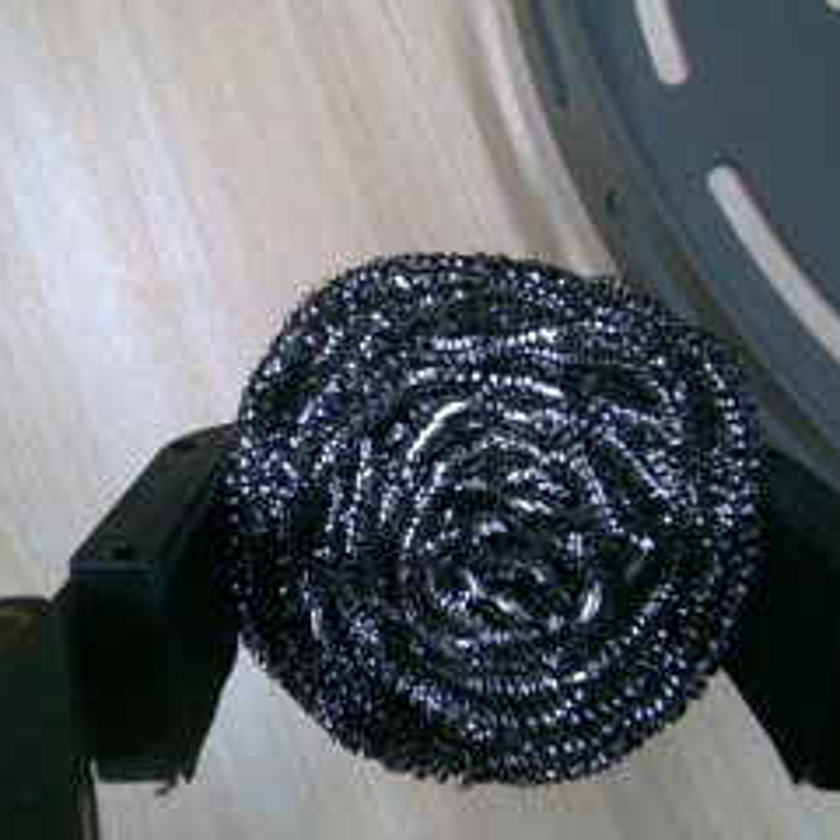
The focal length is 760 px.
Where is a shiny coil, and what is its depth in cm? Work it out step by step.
Location: (498, 463)
Opposite edges: (232, 519), (757, 519)
Span in pixels = 757 - 232 = 525 px
Actual span: about 5.2 cm
Depth = focal length * actual span / span in pixels = 760 * 5.2 / 525 = 7.5 cm
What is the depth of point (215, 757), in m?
0.184
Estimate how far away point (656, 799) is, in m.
0.175
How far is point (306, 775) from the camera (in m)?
0.182
